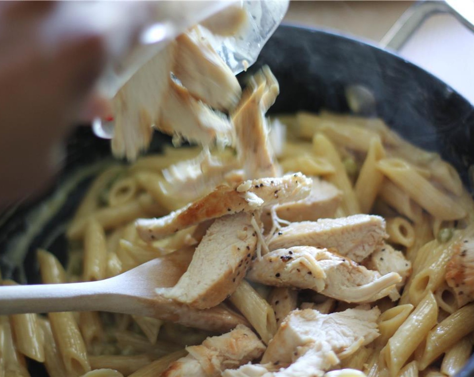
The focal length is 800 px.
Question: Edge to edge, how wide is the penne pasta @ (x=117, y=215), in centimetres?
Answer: ~1 centimetre

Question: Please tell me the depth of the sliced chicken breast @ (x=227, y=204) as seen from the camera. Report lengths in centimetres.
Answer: ~38 centimetres

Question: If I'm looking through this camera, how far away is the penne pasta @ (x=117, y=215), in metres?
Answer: ~0.46 metres

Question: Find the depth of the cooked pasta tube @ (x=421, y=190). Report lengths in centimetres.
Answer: ~42 centimetres

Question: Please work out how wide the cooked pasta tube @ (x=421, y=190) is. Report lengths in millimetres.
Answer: ~12 millimetres

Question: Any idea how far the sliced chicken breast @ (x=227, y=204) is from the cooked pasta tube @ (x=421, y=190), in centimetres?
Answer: ~11 centimetres

